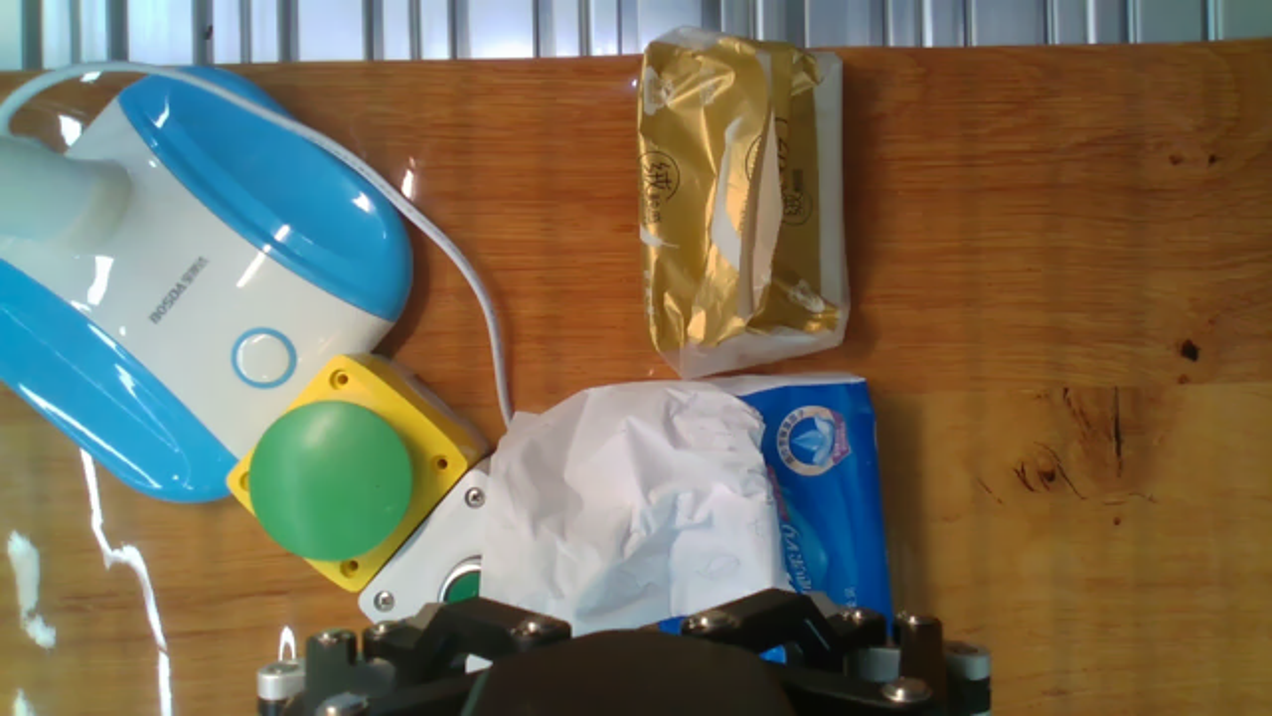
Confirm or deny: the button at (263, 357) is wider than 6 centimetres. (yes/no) No
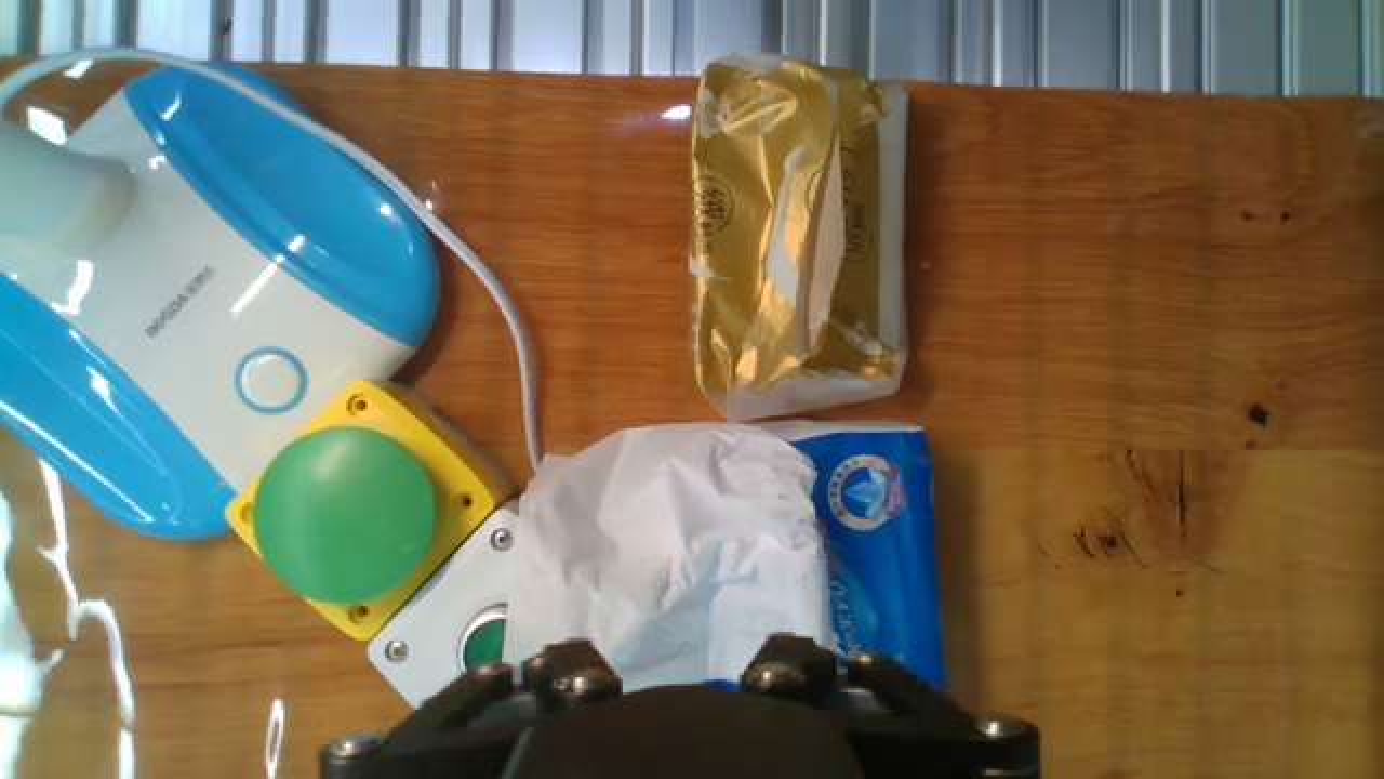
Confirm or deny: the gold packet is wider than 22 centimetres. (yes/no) No
